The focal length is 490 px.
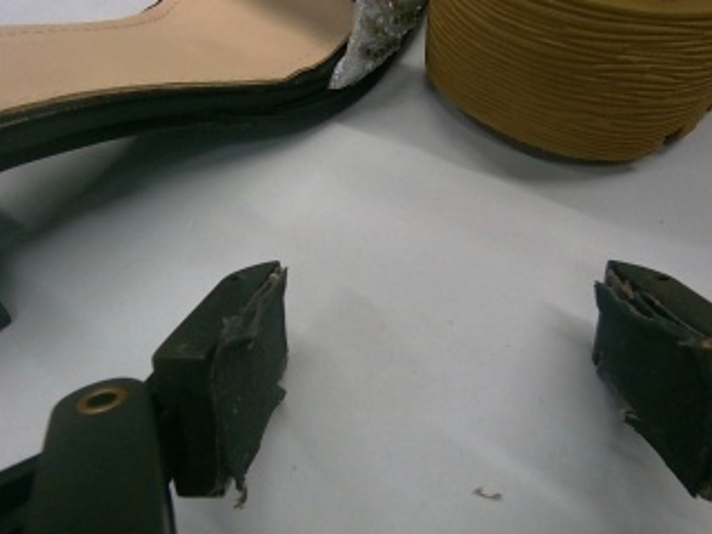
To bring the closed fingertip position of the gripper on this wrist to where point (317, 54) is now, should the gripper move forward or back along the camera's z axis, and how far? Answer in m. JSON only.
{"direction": "forward", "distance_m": 0.030}

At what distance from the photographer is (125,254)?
12.9 centimetres

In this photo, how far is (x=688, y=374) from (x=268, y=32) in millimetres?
143

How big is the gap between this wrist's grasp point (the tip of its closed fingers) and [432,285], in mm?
4

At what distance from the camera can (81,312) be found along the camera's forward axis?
12.0 cm

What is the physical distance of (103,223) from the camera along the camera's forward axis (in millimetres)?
135

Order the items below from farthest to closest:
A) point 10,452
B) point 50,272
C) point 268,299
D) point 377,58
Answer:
1. point 377,58
2. point 50,272
3. point 10,452
4. point 268,299

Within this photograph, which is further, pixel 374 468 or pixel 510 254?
pixel 510 254

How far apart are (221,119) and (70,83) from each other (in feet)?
0.11

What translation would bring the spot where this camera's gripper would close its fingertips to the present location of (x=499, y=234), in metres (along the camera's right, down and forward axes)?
(0.018, -0.015, 0.010)

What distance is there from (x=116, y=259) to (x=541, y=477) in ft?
0.37

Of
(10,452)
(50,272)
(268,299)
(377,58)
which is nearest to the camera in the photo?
(268,299)

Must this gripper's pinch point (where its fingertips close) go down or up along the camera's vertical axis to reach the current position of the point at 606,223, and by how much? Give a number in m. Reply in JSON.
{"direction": "up", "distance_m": 0.018}

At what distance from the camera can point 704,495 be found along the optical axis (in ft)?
0.20

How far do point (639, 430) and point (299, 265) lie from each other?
8.1cm

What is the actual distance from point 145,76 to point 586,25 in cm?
10.3

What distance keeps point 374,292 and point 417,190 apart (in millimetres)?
34

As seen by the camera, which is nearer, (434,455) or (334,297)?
(434,455)

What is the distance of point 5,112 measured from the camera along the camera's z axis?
0.10 meters

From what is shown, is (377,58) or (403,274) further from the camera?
(377,58)

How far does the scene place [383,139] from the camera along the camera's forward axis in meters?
0.14

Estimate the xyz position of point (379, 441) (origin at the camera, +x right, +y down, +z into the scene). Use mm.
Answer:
(5, 35, 97)

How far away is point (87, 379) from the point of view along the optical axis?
0.11 m

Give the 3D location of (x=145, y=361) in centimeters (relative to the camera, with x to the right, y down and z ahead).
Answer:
(-4.6, 2.1, 11.2)

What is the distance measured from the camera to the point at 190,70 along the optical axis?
13.0 cm

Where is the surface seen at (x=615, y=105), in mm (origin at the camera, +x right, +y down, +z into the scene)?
(61, -38, 109)

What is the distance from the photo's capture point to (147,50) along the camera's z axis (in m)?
0.14
